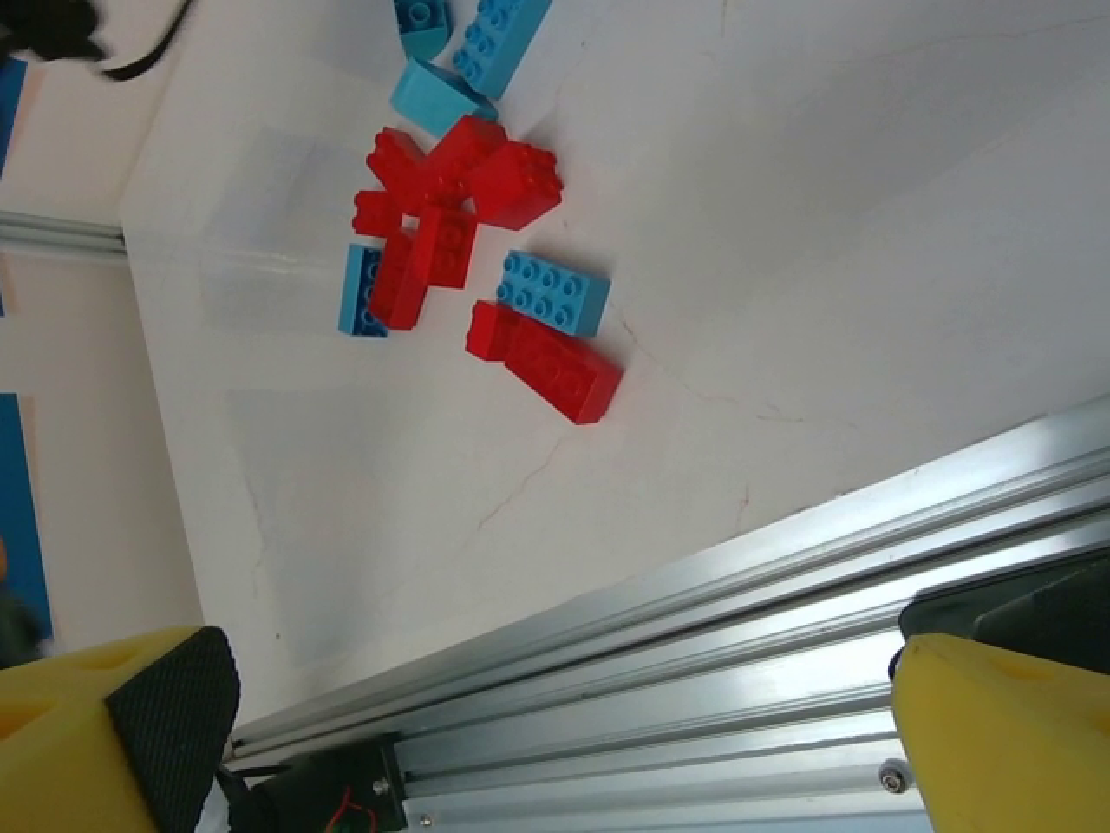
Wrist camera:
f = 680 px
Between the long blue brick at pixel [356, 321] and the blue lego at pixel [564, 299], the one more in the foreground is the blue lego.
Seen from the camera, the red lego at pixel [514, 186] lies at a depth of 0.365 m.
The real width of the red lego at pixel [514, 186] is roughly 0.053 m.
